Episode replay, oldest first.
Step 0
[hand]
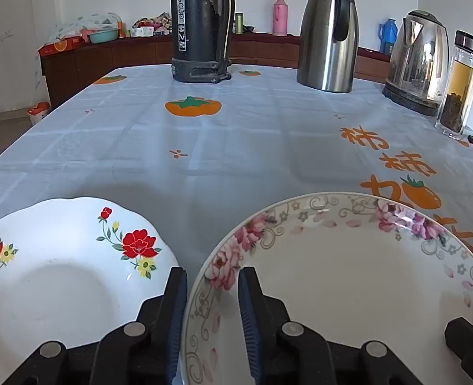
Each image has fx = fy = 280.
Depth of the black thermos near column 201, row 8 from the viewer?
About 45.6 cm.

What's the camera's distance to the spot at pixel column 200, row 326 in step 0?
About 10.3 cm.

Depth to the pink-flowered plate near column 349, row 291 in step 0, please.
About 14.5 cm.

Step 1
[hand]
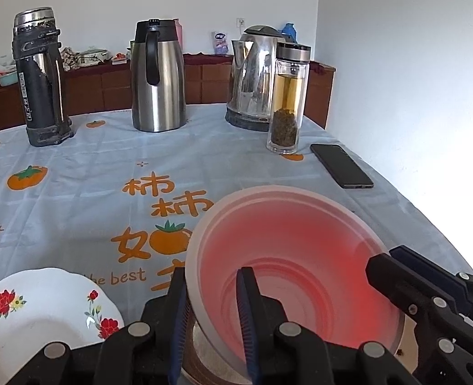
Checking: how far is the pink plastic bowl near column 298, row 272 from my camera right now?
About 16.9 cm.

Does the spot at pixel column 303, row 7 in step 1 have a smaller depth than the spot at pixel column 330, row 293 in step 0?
No.

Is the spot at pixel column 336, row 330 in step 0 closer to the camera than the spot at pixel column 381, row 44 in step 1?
Yes.

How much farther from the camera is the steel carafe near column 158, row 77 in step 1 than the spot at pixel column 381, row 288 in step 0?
37.0 cm.

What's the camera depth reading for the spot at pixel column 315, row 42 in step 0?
About 50.9 cm.

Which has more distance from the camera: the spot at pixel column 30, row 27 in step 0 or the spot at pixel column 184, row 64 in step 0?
The spot at pixel column 30, row 27 in step 0.

